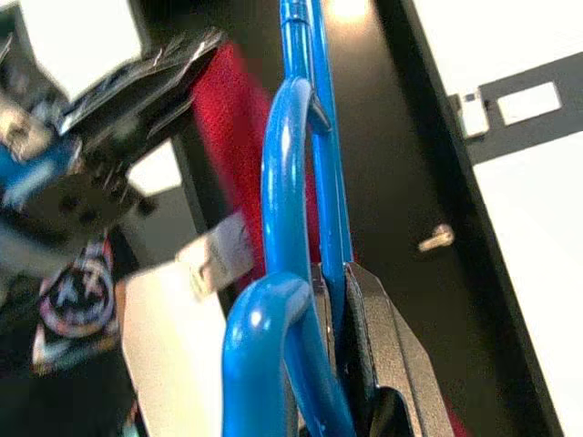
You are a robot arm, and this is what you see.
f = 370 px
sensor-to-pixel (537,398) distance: 100.1 centimetres.
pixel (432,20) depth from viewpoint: 107.6 centimetres.
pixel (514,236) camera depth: 103.5 centimetres.
